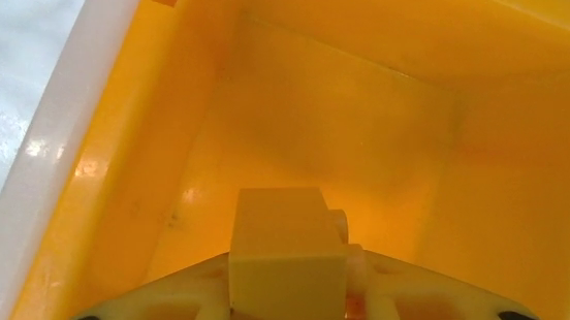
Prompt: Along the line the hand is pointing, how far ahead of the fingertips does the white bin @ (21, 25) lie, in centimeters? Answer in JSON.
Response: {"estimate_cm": 8.8}

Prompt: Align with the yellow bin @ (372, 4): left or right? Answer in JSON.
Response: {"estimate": "right"}

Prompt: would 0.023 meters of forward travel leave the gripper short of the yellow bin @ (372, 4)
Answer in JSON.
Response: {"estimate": true}

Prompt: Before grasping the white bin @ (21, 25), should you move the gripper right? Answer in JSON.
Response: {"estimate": false}

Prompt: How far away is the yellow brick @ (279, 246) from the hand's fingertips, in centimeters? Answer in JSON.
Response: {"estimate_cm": 2.7}

